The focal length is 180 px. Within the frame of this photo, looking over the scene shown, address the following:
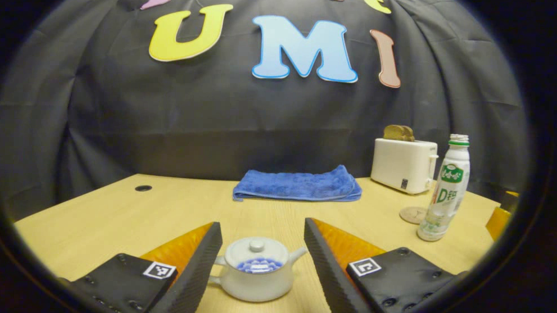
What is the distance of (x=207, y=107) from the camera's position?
1.690 ft

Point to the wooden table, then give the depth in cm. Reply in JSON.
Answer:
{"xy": [122, 219], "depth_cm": 25.3}

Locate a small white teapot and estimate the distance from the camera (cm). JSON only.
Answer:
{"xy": [257, 276], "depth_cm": 12.1}

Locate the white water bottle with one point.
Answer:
(445, 189)

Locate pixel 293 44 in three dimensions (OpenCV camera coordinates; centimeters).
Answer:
(6.5, -42.8, 49.8)

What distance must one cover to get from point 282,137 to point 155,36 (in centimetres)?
67.9

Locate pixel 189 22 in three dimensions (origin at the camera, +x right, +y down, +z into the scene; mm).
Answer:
(-318, -577, 431)

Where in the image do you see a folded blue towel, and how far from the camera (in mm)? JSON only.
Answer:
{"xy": [297, 185], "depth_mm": 489}

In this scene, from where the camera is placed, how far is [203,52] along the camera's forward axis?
46.9 centimetres

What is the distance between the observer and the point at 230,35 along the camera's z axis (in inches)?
18.46

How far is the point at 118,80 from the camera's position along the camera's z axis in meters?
0.421

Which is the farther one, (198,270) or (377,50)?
(377,50)

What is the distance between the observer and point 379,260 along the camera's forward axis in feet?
0.221

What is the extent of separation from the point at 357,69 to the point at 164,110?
0.707 m

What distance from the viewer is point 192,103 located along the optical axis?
50.5 centimetres

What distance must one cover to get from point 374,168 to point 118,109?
39.01 inches

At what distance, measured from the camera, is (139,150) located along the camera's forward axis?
0.531m

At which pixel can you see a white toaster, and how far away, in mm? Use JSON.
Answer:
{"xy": [402, 163], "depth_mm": 440}

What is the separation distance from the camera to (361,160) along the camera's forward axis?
24.26 inches

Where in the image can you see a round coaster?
(412, 214)

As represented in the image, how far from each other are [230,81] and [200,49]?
0.605 ft

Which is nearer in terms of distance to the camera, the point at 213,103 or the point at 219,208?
the point at 219,208

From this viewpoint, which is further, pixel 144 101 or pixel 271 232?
pixel 144 101
